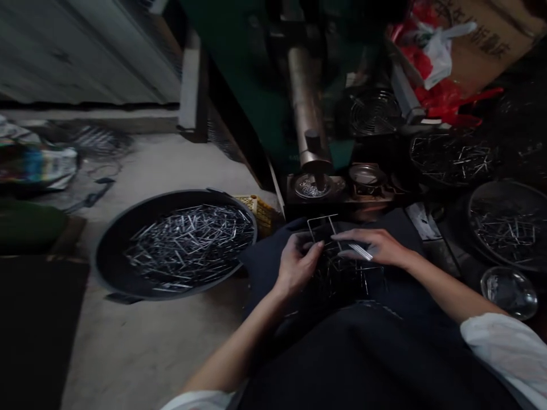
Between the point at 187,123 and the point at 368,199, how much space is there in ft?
2.244

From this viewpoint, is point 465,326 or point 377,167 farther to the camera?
point 377,167

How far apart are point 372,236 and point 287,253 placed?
0.153m

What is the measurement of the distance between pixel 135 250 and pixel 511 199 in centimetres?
142.0

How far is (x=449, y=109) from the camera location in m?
0.488

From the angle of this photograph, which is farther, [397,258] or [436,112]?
[436,112]

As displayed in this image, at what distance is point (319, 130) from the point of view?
0.761 ft

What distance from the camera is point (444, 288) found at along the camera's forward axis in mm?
218

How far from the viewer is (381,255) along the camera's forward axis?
0.262 meters

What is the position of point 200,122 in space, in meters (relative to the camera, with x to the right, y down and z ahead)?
(-0.109, -0.180, 0.364)

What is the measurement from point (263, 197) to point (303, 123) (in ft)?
3.077

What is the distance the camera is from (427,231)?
582 mm

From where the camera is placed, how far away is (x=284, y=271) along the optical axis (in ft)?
1.032

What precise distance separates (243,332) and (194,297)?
2.663ft

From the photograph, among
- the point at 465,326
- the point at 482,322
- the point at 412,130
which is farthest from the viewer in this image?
the point at 412,130

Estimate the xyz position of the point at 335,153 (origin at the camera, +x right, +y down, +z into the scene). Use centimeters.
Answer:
(22.6, -26.6, 65.6)

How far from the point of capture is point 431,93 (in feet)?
1.608

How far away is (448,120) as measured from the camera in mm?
496

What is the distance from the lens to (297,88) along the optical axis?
26.9cm

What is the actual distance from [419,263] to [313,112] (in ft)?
1.187

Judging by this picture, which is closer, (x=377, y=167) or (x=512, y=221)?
(x=512, y=221)

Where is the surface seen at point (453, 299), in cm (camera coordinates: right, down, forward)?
(28.5, 21.4, 21.0)

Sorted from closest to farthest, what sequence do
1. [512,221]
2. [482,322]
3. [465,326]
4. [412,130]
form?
[482,322] < [465,326] < [512,221] < [412,130]
